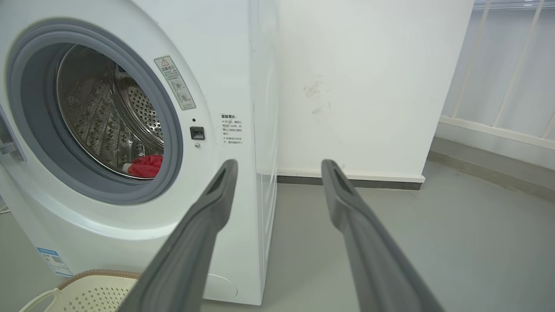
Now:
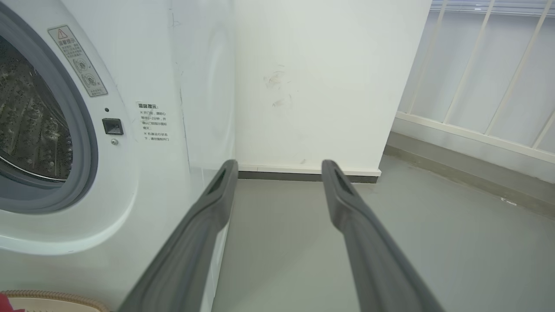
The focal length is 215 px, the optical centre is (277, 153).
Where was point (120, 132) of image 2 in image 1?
[203, 137]
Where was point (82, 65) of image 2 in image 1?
[178, 85]
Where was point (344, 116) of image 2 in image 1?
[384, 121]
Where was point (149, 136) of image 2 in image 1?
[227, 140]
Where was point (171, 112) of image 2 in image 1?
[245, 120]
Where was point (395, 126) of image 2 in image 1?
[439, 131]
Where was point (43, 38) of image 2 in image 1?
[150, 66]
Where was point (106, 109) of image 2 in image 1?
[193, 119]
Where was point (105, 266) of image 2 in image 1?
hidden
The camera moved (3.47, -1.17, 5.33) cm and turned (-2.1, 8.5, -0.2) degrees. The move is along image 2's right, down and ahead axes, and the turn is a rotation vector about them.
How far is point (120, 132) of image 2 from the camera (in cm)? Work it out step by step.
In image 1: (203, 137)
Lens distortion: small
Corrected for the turn = (203, 137) rotated by (2.1, -8.5, 0.2) degrees = (165, 127)
Disparity in x = 165 − 120 = 45 px
Pixels from centre = 165 − 277 = -112 px
Depth = (focal length × move right − pixels from centre × move ahead) / disparity = (215 × 3.47 − (-112) × 5.33) / 45 = (746.05 − (-596.96)) / 45 = 1343.01 / 45 = 29.8 cm
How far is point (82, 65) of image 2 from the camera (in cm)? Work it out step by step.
In image 1: (178, 85)
Lens distortion: too large to triangulate
Depth by eye ≈ 25.0 cm
